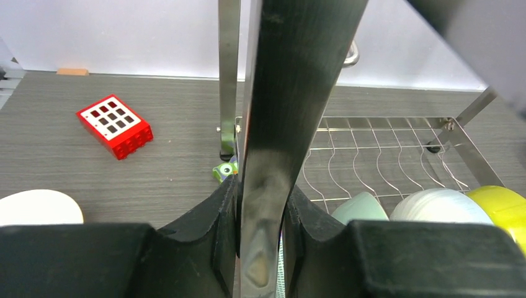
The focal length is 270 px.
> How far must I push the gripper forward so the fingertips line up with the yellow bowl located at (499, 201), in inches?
Roughly 2.1in
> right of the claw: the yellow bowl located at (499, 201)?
Yes
